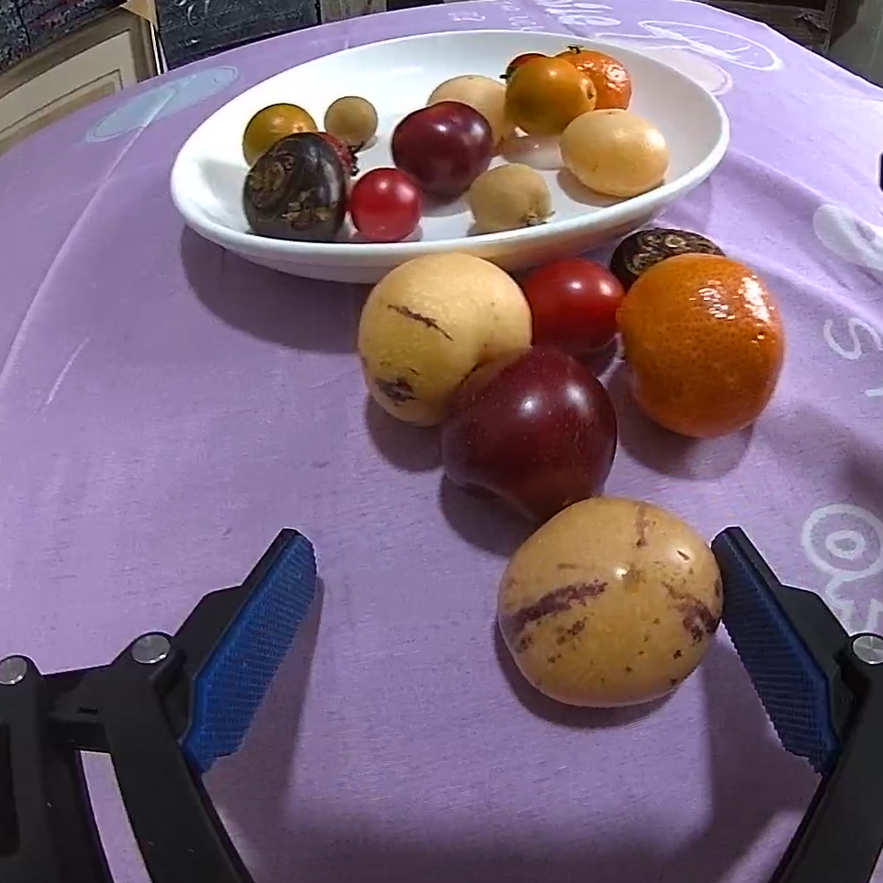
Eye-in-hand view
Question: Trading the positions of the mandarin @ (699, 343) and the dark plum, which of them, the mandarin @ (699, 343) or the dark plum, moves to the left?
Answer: the mandarin

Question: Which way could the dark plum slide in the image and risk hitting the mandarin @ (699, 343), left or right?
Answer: right

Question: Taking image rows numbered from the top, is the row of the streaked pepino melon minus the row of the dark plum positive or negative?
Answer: positive

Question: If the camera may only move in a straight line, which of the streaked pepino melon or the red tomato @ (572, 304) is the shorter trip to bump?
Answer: the streaked pepino melon

